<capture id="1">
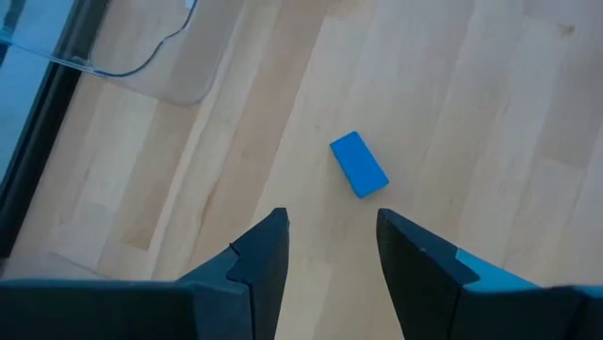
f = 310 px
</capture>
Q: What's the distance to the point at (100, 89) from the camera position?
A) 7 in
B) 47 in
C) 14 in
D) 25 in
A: C
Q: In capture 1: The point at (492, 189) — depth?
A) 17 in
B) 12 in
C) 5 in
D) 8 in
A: B
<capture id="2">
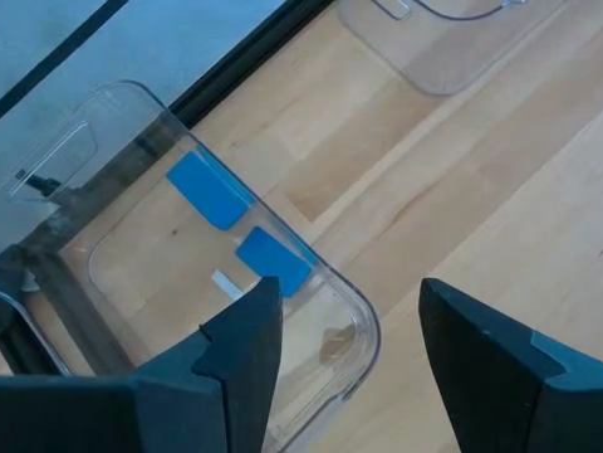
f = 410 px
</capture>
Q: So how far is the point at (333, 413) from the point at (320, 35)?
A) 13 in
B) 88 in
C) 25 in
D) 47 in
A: A
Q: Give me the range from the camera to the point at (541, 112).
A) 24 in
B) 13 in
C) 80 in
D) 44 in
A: B
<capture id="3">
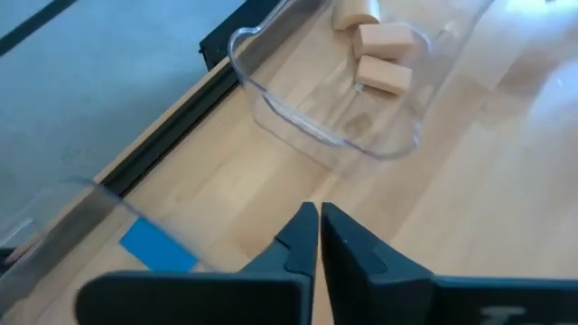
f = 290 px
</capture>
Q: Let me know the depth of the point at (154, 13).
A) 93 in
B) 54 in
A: B
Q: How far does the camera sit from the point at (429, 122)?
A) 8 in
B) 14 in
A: B
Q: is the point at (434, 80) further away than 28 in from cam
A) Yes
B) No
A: B
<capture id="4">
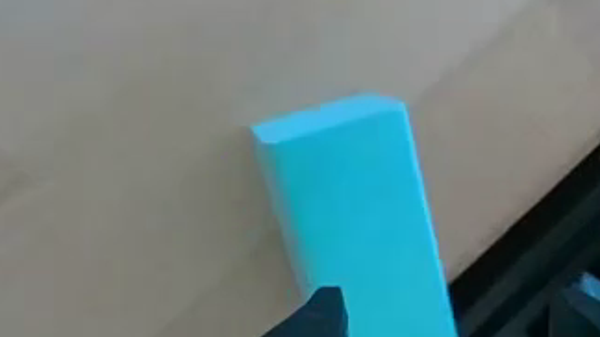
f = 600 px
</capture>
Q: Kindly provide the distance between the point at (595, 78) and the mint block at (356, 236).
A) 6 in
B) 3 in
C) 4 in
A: C
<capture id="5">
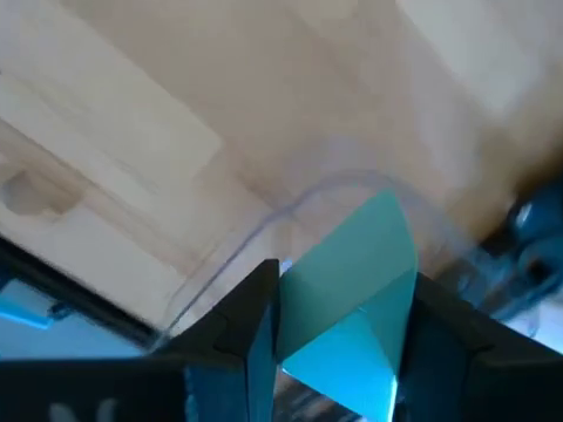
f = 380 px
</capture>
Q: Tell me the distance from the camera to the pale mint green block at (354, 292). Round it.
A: 3 in.
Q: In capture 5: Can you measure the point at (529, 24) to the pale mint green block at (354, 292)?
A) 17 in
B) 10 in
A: B
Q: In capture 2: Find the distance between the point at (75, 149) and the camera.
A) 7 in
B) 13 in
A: B
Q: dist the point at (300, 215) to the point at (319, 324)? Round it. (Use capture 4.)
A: 2 in.
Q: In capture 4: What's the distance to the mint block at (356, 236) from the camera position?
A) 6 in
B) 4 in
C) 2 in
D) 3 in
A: A
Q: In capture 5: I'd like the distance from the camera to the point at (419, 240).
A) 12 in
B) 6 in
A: A
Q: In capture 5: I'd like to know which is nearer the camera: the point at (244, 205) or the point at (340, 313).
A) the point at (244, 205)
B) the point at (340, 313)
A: B
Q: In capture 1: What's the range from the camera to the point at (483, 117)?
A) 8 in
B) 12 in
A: B
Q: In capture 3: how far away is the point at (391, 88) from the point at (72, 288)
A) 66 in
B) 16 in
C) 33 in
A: B
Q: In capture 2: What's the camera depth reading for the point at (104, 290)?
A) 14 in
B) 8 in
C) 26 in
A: A
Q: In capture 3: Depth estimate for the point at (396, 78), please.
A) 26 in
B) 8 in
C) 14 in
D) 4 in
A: C
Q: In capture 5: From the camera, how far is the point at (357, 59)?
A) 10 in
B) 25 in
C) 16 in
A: A
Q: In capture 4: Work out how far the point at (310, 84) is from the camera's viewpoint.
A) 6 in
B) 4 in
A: A
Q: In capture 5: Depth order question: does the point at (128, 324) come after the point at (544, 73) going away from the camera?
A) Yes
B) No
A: A
